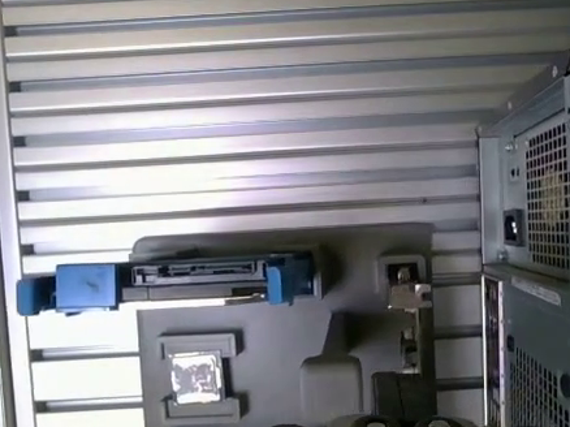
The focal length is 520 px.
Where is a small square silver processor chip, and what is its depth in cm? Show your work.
Pixel: (195, 370)
Opposite edges: (171, 380), (222, 375)
Apparent span = sqrt((222 - 171)^2 + (380 - 375)^2) = 51 px
Actual span: about 3.7 cm
Depth = focal length * actual span / apparent span = 520 * 3.7 / 51 = 37.7 cm
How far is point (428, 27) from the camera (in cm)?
37.0
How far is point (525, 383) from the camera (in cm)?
28.8
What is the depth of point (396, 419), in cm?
12.3
